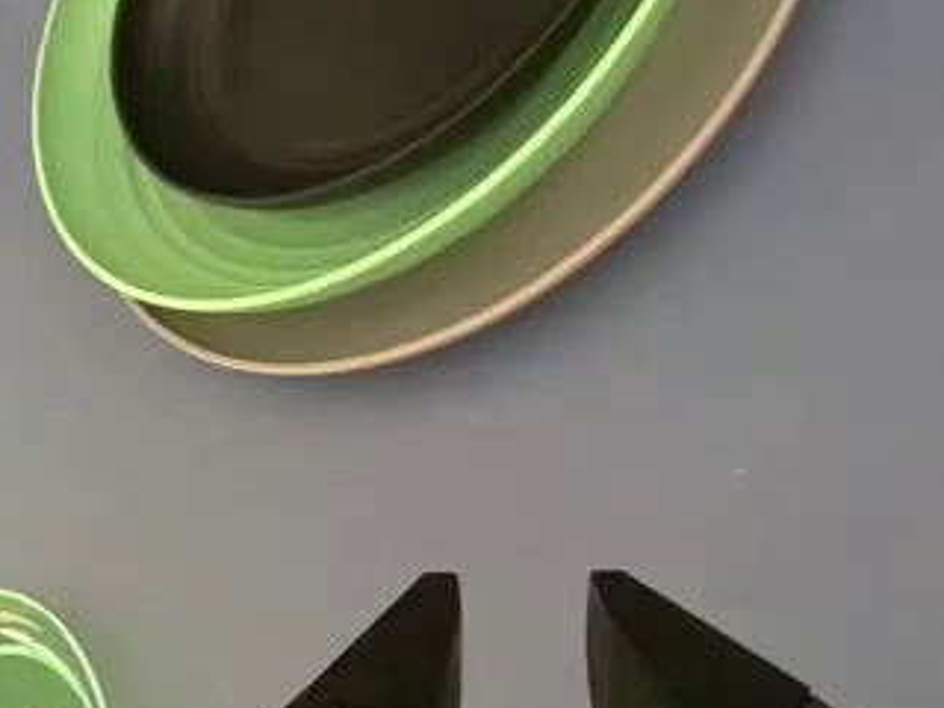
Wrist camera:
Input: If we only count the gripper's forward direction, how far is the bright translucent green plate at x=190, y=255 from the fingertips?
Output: 20.4 centimeters forward.
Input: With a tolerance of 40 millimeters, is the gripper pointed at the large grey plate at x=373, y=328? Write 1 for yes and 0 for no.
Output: 1
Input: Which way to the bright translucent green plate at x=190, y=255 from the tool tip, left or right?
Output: From what I can see, left.
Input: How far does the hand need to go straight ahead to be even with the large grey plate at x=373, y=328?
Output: 16.4 centimeters forward.
